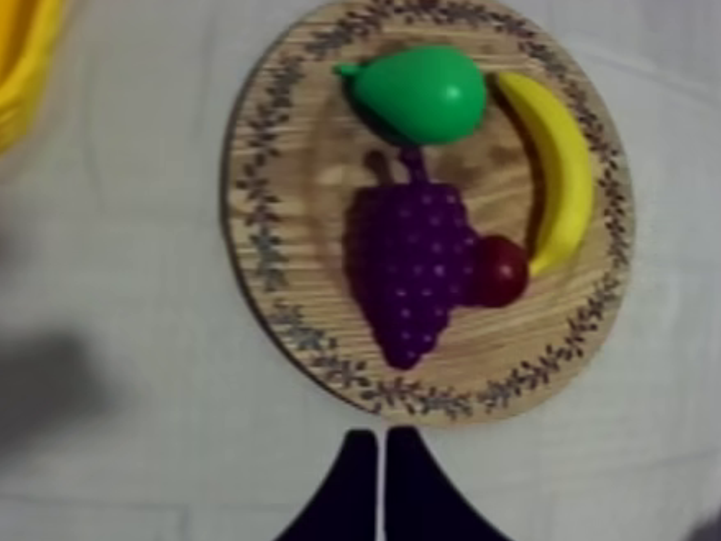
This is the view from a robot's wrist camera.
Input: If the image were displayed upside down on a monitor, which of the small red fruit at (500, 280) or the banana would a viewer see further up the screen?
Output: The small red fruit.
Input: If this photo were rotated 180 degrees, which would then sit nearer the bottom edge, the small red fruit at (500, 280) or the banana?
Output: The banana.
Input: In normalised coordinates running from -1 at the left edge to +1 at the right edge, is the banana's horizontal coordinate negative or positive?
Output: Positive.
